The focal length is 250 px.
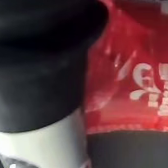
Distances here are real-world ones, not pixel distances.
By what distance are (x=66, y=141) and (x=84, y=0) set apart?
3.9cm

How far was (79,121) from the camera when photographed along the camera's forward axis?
7.3cm

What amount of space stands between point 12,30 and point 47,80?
0.56 inches

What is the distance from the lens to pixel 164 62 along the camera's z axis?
0.083 m

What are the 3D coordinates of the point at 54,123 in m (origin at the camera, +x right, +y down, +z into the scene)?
(-0.007, 0.010, 0.069)

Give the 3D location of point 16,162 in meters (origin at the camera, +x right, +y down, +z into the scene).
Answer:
(-0.018, 0.022, 0.076)

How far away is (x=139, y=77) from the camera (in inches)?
3.34

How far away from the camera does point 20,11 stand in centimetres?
4.9

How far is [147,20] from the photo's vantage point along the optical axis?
0.084 m

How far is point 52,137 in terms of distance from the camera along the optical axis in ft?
0.230

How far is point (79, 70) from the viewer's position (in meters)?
0.064

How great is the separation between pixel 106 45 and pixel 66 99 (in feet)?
0.089

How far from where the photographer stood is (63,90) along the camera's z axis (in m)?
0.064

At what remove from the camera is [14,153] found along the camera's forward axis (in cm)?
7.4

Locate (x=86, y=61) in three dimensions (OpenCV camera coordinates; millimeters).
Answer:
(1, -6, 65)
